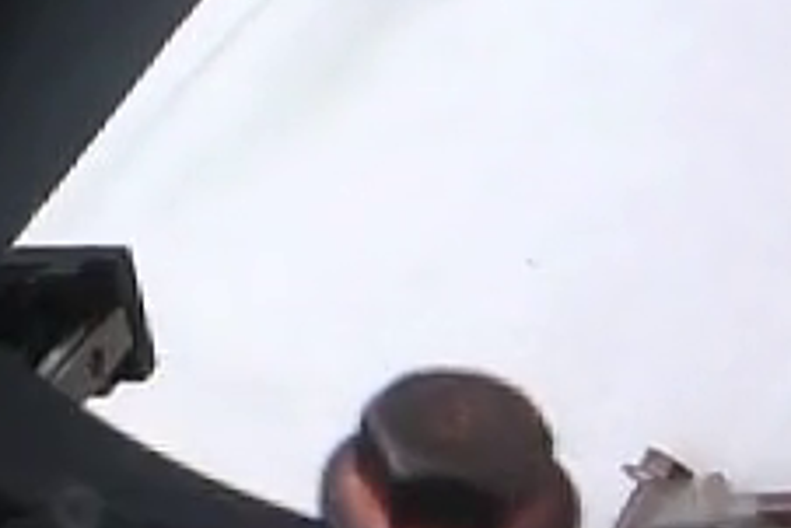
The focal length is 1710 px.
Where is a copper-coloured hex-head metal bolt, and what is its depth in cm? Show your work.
Location: (453, 494)
Edge pixels: (323, 480), (568, 480)
Span in the image = 568 − 323 = 245 px
Physical span ≈ 1.8 cm
Distance from the camera = focal length × physical span ÷ span in the image = 1710 × 1.8 ÷ 245 = 12.6 cm
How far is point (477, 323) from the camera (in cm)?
54.6
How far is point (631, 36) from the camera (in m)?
0.587
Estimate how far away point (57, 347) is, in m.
0.222
